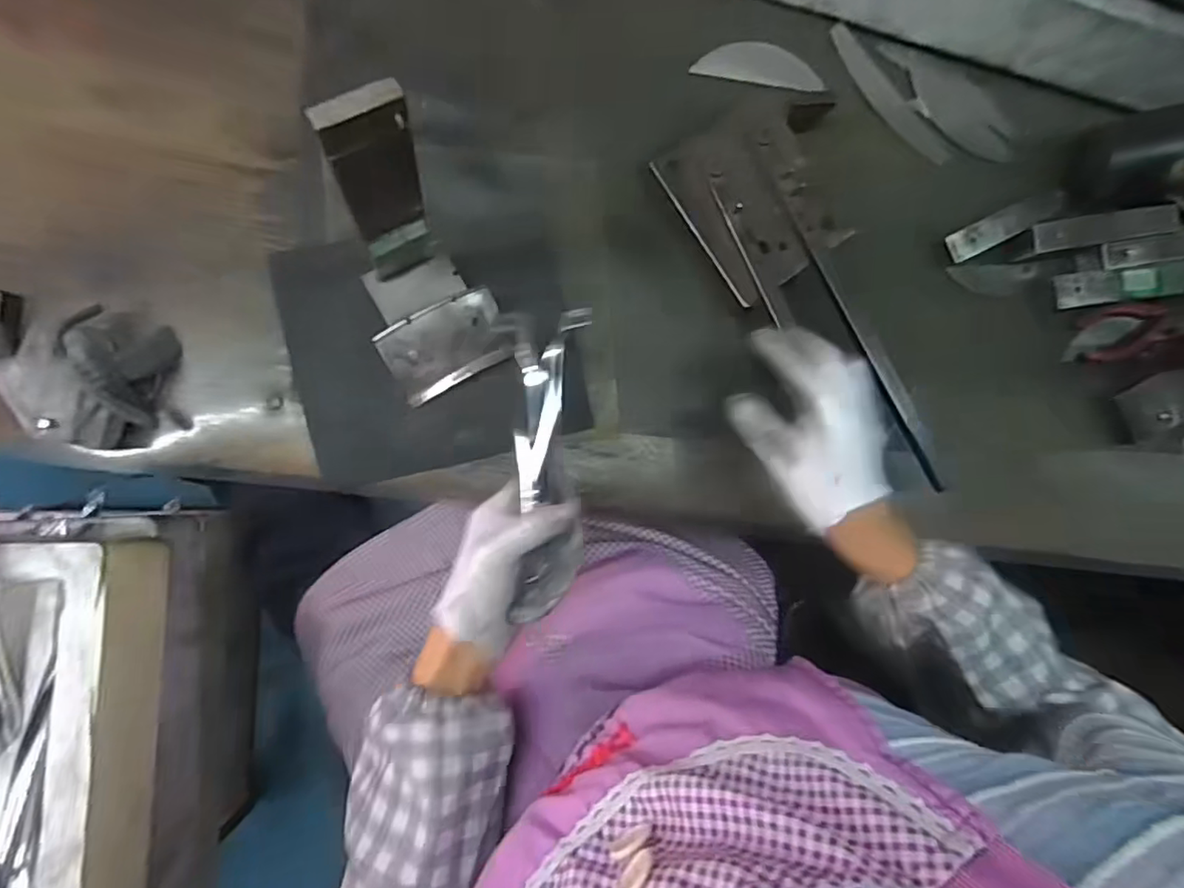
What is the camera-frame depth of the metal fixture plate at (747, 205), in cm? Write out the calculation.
Edge pixels: (672, 205), (832, 102)
True span parallel to the image plane ≈ 15.4 cm
Apparent span = √((832 - 672)² + (205 - 102)²) = 190 px
Focal length ≈ 590 px
Distance = focal length × true span / apparent span = 590 × 15.4 / 190 = 47.8 cm
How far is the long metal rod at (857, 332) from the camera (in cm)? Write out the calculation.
Edge pixels: (755, 133), (945, 489)
True span parallel to the image plane ≈ 33.2 cm
Apparent span = √((945 - 755)² + (489 - 133)²) = 404 px
Distance = focal length × true span / apparent span = 590 × 33.2 / 404 = 48.5 cm
